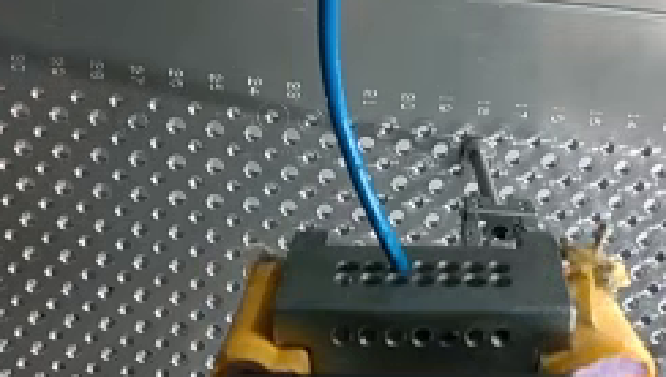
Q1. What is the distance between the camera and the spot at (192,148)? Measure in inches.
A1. 17.7

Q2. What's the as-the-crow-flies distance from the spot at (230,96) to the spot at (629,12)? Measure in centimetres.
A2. 20.9

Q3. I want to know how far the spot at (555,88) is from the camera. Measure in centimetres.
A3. 42.3

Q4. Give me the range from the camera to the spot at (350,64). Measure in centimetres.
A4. 42.8

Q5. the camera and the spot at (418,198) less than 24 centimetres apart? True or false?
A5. False.

